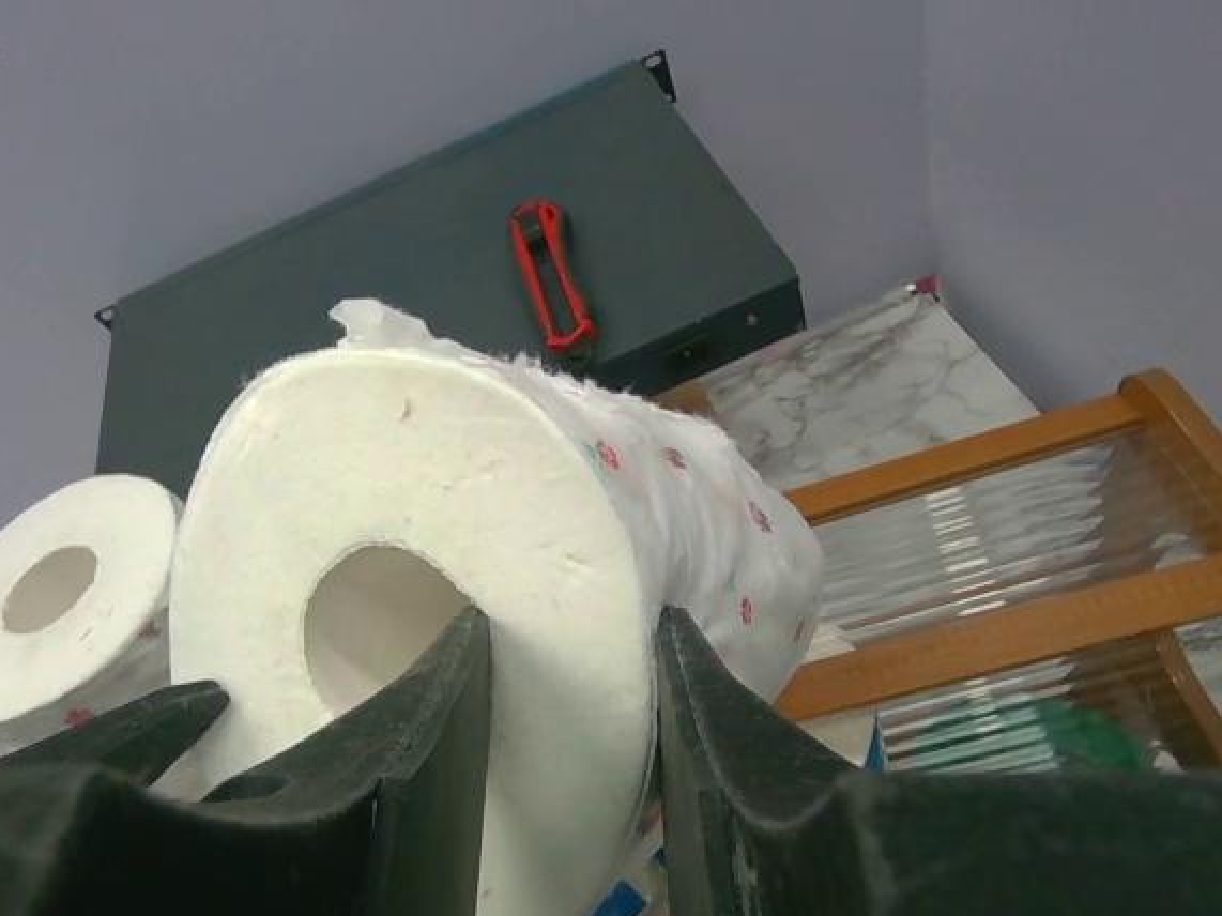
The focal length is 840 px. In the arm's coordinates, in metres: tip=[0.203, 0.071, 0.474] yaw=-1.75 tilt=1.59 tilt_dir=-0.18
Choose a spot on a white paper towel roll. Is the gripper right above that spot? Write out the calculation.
White paper towel roll: pixel (48, 630)
Spot straight below the gripper: (579, 629)
Offset right in the picture ≈ -0.222 m
Offset up in the picture ≈ 0.081 m
Picture right, in the arm's axes = (cos(yaw), sin(yaw)) = (cos(-1.75), sin(-1.75)) = (-0.178, -0.984)
Picture up, in the arm's axes = (-sin(yaw), cos(yaw)) = (0.984, -0.178)
Move = offset right * picture right + offset up * picture up = -0.222 * (-0.178, -0.984) + 0.081 * (0.984, -0.178) = (0.119, 0.204) m
New position = tip + move = (0.203, 0.071) + (0.119, 0.204) = (0.322, 0.275) m
Length of the move = sqrt(0.119^2 + 0.204^2) = 0.236 m
Lined up (within 0.02 m)? 0.236 >= 0.02, so no
